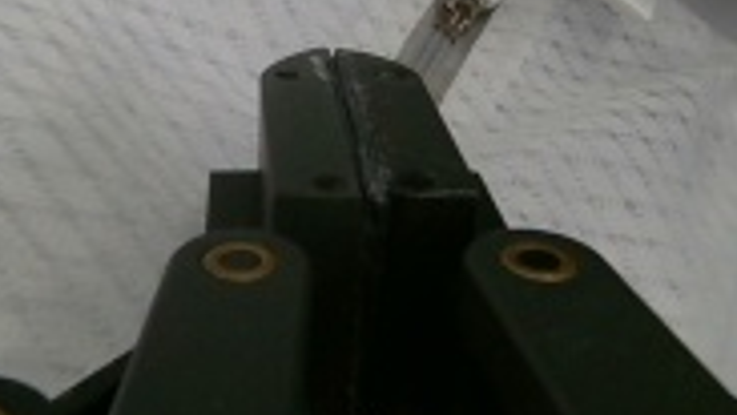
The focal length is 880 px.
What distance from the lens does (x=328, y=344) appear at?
85 mm

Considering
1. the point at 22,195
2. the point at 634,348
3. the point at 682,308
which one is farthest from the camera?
the point at 682,308

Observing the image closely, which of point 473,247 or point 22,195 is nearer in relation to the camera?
point 473,247

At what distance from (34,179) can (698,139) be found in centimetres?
14.5

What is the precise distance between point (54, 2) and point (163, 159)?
30 millimetres

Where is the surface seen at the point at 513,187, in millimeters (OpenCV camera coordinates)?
(26, -4, 169)

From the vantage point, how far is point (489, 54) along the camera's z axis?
0.17 m

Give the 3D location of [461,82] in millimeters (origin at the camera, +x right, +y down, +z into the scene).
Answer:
(17, -24, 169)

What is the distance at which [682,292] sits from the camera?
0.616ft

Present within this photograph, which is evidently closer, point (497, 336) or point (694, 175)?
point (497, 336)

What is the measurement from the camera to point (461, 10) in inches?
6.79

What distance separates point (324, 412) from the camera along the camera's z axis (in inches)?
3.44

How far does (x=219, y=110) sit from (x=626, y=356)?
0.289 ft

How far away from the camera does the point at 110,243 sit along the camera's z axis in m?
0.12

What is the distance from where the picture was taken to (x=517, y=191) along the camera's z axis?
0.554 ft

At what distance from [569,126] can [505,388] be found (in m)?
0.12

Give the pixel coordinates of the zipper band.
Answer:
(449,34)

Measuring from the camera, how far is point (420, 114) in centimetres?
9.4
